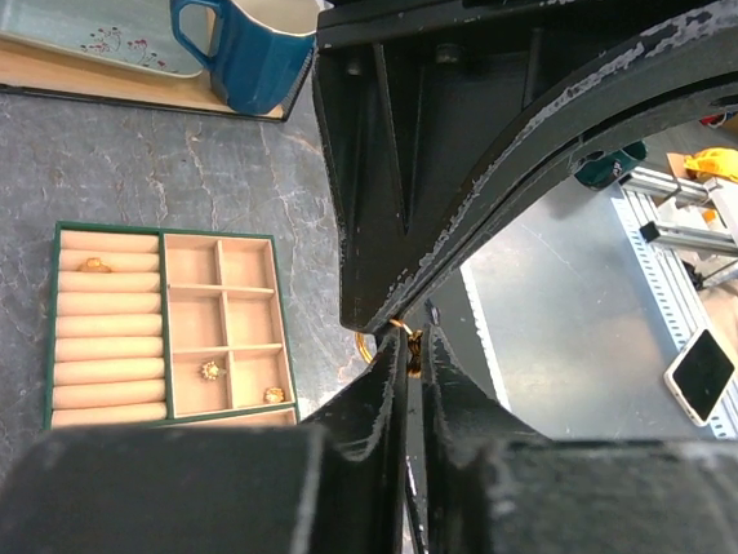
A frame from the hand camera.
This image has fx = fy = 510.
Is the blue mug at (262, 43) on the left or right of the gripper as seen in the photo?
From what I can see, left.

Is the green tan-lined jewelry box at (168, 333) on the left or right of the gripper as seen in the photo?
From what I can see, left.

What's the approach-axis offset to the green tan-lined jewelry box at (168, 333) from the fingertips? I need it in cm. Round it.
About 11 cm along the axis.

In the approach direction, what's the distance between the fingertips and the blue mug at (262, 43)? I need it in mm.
About 327 mm.

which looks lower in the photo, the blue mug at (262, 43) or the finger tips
In the photo, the finger tips appear lower than the blue mug at (262, 43).

